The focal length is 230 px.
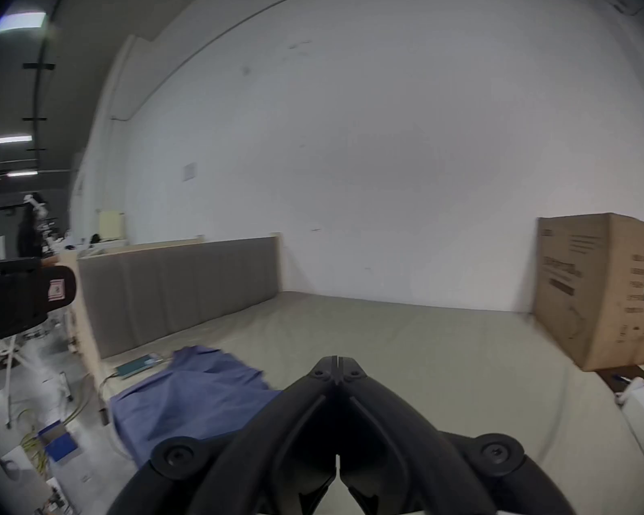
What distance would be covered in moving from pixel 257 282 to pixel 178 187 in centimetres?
160.8

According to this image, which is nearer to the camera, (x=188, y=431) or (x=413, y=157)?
(x=188, y=431)

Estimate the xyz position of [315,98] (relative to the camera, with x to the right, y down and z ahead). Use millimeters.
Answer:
(-52, -1035, 1275)

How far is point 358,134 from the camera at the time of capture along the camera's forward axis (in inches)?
47.02

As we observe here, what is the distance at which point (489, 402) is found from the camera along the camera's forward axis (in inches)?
14.73

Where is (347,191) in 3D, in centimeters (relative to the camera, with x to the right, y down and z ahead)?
(14.5, -37.5, 127.0)

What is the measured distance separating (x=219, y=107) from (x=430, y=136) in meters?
1.79

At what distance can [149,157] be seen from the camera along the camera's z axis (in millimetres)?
2375

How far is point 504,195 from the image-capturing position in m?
0.89

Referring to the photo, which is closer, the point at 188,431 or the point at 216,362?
the point at 188,431

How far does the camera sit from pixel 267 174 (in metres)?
1.50

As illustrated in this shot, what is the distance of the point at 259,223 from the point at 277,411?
1598mm

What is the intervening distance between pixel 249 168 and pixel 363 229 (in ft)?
3.19

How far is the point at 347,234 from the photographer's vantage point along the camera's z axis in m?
1.30

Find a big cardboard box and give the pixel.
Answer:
(603, 289)

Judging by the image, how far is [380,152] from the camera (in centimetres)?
115.4

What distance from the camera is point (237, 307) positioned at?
1142mm

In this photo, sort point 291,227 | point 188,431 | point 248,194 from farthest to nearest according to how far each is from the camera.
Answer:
1. point 248,194
2. point 291,227
3. point 188,431
